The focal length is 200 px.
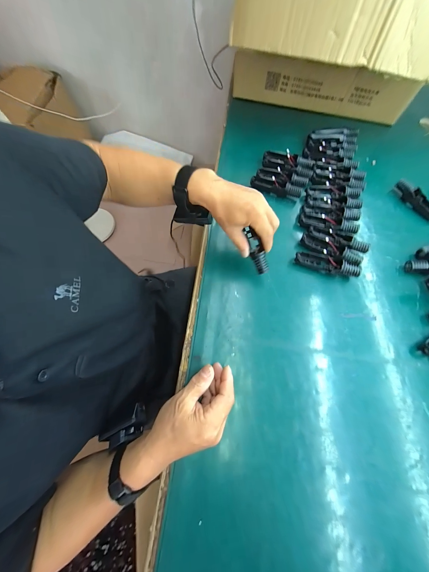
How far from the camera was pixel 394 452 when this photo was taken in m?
0.301

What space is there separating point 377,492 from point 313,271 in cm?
34.7

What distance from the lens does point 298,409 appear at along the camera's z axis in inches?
12.46

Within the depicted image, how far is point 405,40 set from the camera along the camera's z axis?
0.424 m

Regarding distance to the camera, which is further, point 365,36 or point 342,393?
point 365,36

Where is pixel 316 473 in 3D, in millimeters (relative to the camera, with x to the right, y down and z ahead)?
(145, 268, 287)

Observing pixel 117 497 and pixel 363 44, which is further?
pixel 363 44

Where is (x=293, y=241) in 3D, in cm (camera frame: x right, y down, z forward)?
(17.7, -9.9, 45.3)

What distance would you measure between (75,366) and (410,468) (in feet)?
1.573

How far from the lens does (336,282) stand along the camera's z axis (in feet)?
1.326

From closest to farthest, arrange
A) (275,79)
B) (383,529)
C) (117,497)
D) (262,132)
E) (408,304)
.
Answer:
(117,497) → (383,529) → (408,304) → (275,79) → (262,132)

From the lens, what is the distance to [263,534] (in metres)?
0.273

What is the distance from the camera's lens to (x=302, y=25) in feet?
1.436

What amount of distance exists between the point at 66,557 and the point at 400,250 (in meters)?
0.749

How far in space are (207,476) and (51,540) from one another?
7.74 inches

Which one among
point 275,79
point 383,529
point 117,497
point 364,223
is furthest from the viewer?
point 275,79

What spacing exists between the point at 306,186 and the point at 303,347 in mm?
375

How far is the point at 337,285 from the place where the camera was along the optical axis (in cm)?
40.2

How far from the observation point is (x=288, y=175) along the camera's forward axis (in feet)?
1.604

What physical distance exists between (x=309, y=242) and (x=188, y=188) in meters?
0.272

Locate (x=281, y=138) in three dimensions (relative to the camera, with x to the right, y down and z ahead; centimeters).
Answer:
(22.8, -50.2, 68.5)

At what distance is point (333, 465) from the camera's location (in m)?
0.294
